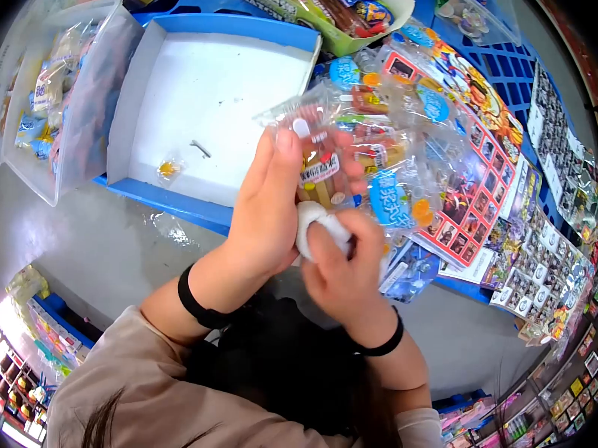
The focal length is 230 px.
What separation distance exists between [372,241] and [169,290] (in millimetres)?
201

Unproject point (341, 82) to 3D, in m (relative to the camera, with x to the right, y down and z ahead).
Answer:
(0.056, -0.178, 0.246)

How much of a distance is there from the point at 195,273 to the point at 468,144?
0.414 m

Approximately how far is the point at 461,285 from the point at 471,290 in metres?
0.056

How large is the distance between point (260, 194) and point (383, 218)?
0.461ft

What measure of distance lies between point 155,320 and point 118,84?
13.40 inches

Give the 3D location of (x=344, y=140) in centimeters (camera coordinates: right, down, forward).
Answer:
(3.2, -5.8, 15.2)

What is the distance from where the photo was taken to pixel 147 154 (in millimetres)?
302

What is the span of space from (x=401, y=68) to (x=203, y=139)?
1.018ft

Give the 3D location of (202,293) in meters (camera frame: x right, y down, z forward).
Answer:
(-0.088, 0.063, 0.190)

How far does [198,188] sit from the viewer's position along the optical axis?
327 mm

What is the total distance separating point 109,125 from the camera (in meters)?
0.230

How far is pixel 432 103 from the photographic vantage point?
184 millimetres

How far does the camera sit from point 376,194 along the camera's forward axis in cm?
21.9

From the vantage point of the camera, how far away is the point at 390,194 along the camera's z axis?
0.717ft

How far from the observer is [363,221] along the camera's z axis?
0.164 m

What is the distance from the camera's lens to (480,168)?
0.951ft

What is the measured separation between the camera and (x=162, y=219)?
0.485 metres
